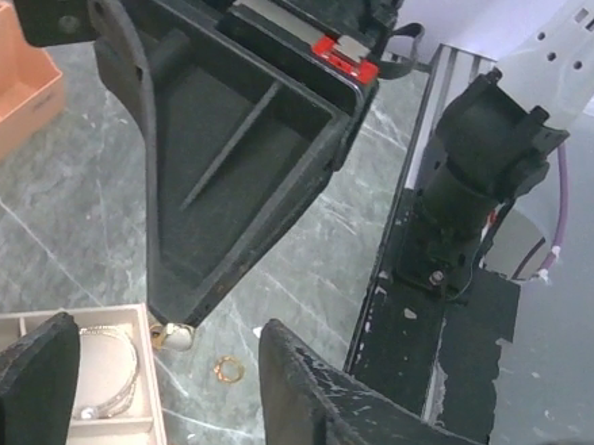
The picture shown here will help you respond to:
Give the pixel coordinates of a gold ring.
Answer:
(227,368)

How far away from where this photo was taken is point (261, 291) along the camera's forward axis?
496 mm

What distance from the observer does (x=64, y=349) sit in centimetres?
12.2

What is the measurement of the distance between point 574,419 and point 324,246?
0.789ft

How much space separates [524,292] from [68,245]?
40.8cm

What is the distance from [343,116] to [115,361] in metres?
0.310

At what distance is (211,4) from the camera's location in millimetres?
193

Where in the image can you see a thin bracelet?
(115, 372)

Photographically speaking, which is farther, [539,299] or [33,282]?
[539,299]

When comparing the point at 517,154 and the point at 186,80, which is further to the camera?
the point at 517,154

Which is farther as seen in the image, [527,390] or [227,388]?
[527,390]

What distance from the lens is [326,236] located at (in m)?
0.551

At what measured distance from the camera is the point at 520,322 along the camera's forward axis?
1.777ft

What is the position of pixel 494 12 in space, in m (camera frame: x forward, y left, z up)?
(0.758, -0.228, 0.247)

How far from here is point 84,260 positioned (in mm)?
469

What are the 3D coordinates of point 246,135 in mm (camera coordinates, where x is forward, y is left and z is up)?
(179, 16, 26)

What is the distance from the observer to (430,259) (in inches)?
21.43

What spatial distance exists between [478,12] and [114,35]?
656 mm

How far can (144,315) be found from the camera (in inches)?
16.52
